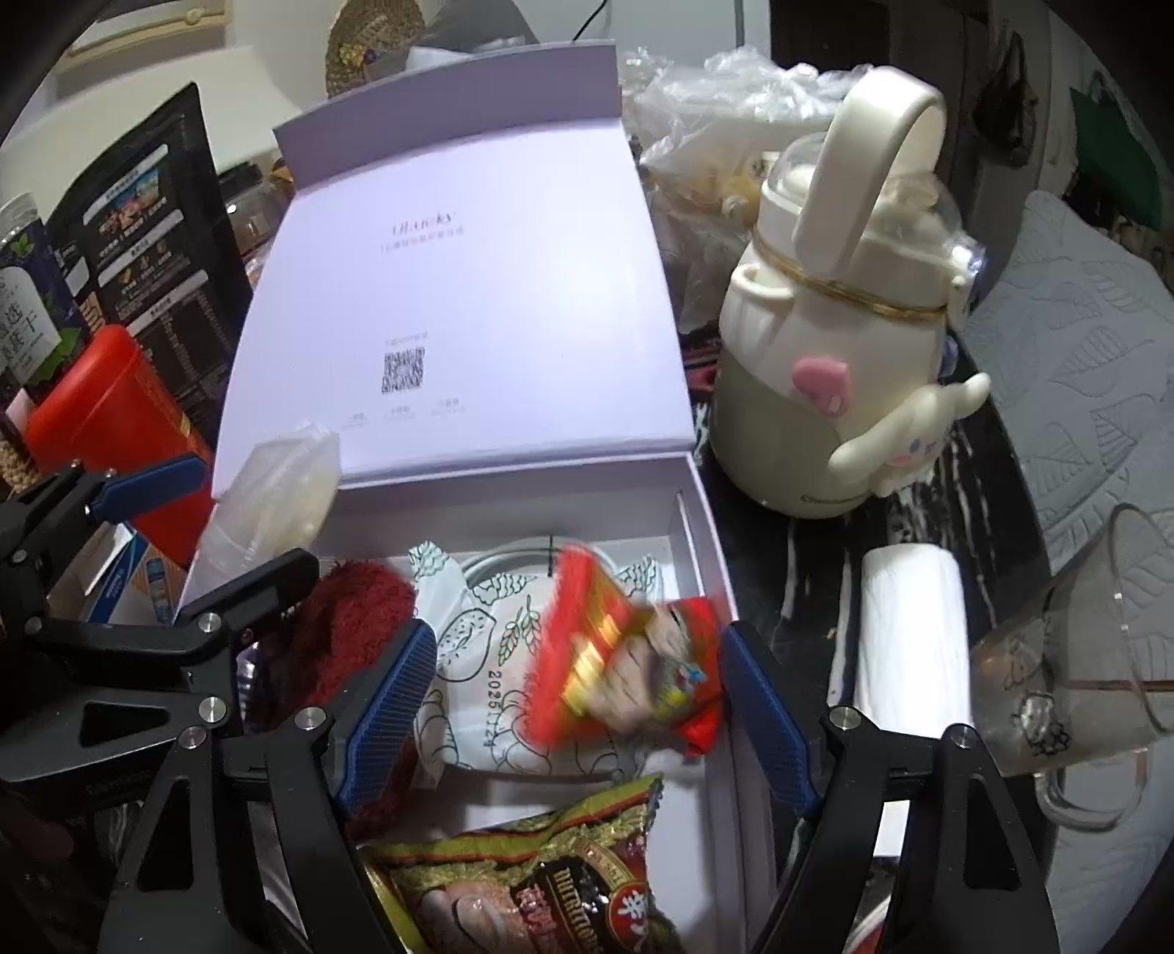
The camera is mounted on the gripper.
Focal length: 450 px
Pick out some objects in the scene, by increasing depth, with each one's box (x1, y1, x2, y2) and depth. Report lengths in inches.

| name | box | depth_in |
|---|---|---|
| red snack packet | [523, 550, 721, 754] | 3.9 |
| white water bottle | [711, 68, 990, 517] | 4.4 |
| clear plastic bag | [183, 425, 341, 603] | 4.7 |
| white printed packet | [409, 542, 661, 787] | 5.2 |
| dark red fuzzy cloth | [277, 561, 417, 840] | 5.3 |

